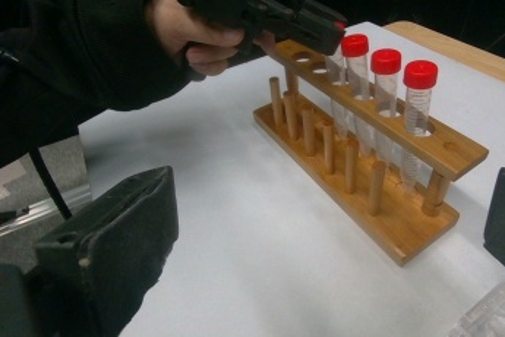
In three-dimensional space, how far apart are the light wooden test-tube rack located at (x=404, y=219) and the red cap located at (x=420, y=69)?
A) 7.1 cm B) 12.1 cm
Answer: B) 12.1 cm
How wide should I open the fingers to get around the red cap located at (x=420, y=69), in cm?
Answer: 1.9 cm
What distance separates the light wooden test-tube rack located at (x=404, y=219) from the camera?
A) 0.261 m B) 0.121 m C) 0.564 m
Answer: A) 0.261 m
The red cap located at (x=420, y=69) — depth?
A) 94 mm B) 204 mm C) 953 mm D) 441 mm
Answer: B) 204 mm
